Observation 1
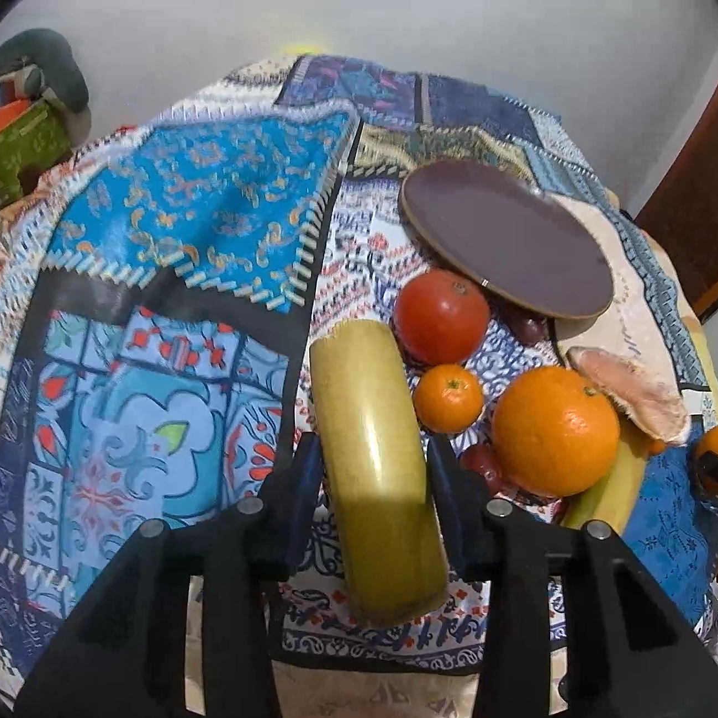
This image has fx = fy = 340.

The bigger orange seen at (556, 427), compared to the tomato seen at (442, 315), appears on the right side in the image.
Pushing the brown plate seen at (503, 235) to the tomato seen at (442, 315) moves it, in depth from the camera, closer
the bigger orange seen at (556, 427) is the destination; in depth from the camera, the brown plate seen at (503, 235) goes closer
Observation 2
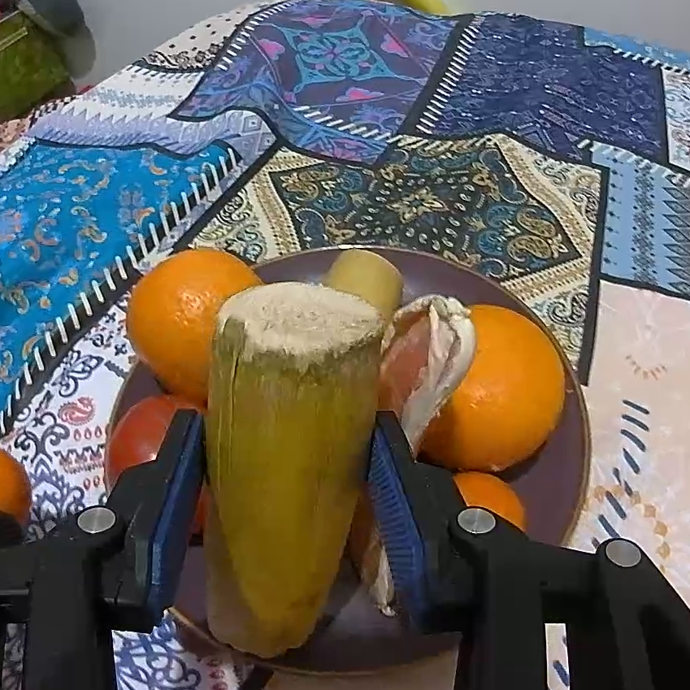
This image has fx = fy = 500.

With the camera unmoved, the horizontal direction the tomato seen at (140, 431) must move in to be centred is right.
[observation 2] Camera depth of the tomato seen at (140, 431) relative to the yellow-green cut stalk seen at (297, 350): farther.
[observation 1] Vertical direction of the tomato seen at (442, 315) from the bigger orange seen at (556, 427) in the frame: up
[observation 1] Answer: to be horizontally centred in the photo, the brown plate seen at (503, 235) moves left.
